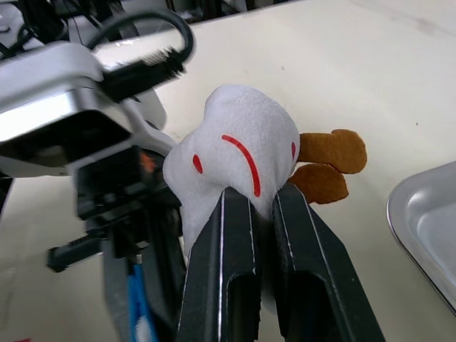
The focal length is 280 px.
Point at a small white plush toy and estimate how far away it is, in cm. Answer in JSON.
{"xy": [243, 147], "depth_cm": 8.4}
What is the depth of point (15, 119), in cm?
10.0
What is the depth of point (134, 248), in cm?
13.3
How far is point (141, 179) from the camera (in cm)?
13.0
